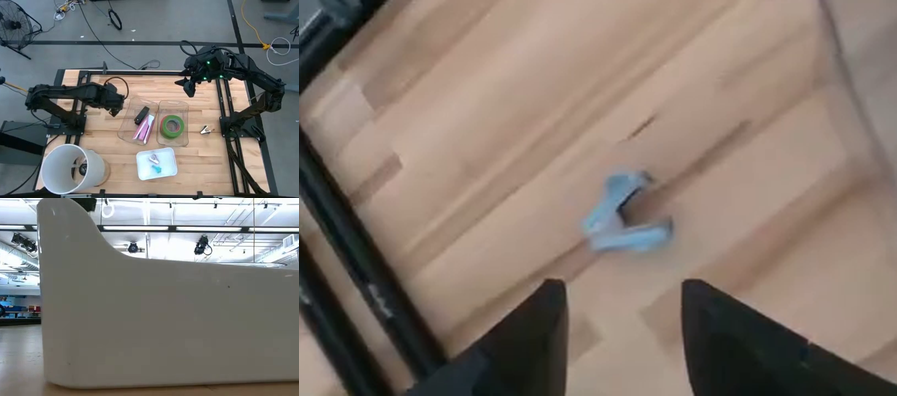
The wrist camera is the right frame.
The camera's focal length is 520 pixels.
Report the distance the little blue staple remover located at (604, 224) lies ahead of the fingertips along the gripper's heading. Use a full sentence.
Moving straight along its axis, the tool tip reaches the level of the little blue staple remover located at (604, 224) after 0.205 metres.
